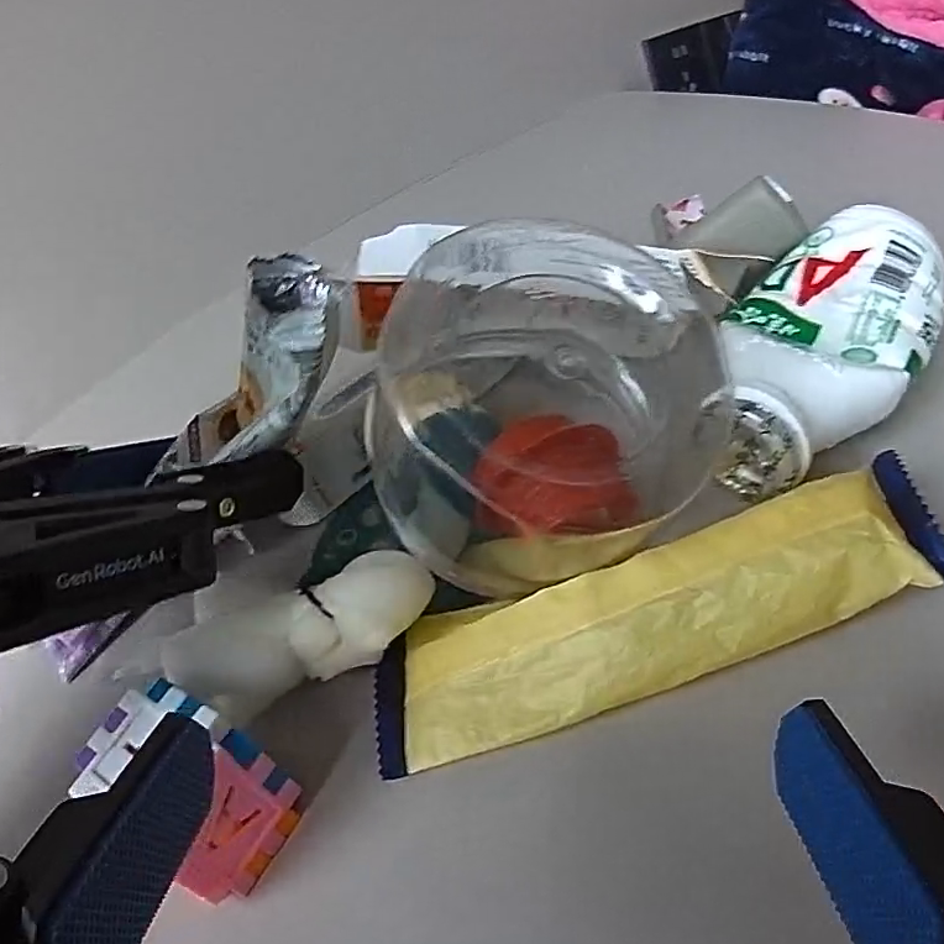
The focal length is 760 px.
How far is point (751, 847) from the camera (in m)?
0.145
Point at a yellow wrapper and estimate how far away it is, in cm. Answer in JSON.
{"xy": [487, 676], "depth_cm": 18.4}
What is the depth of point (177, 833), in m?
0.095
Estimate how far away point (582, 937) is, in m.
0.142
